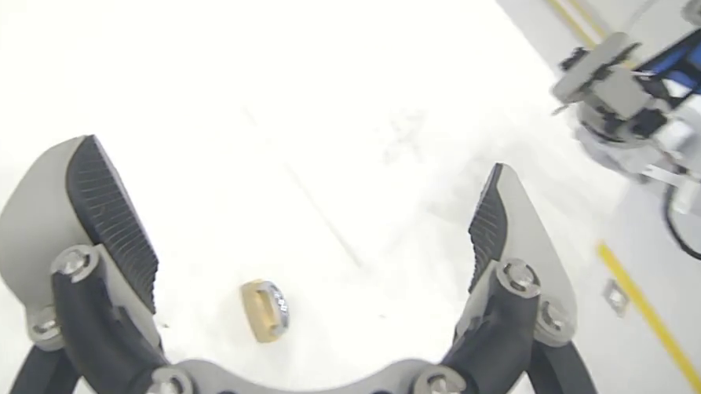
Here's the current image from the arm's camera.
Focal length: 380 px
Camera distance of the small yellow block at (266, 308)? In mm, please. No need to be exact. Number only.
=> 267
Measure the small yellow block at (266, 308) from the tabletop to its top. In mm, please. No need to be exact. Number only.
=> 64
